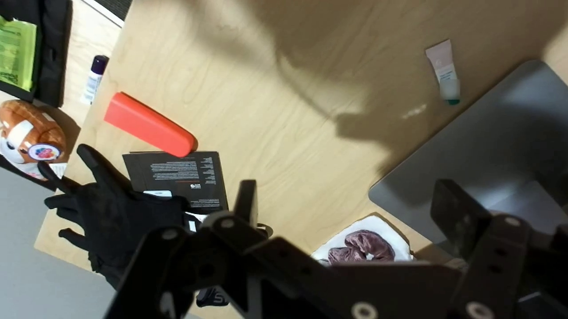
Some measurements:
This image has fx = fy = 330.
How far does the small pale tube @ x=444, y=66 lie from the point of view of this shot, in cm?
about 34.4cm

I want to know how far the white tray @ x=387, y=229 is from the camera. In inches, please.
about 18.8in

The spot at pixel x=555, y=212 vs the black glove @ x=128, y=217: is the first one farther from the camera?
no

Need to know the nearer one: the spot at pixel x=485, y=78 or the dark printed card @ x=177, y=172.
the spot at pixel x=485, y=78

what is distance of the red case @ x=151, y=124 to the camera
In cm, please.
about 39.4cm

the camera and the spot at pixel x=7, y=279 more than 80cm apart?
yes

